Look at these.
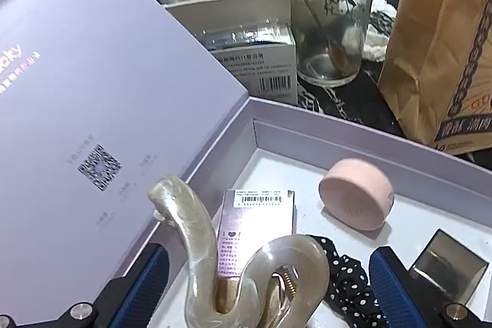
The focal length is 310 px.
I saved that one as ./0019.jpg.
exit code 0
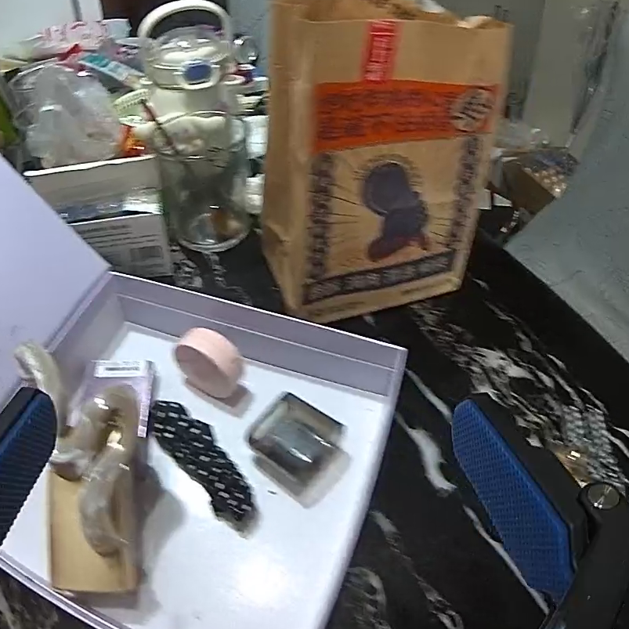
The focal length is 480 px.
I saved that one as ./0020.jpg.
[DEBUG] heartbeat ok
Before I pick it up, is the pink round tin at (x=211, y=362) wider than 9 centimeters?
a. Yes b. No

b

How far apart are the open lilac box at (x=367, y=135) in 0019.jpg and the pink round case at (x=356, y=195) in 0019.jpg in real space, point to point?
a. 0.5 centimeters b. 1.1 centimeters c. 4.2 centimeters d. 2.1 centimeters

c

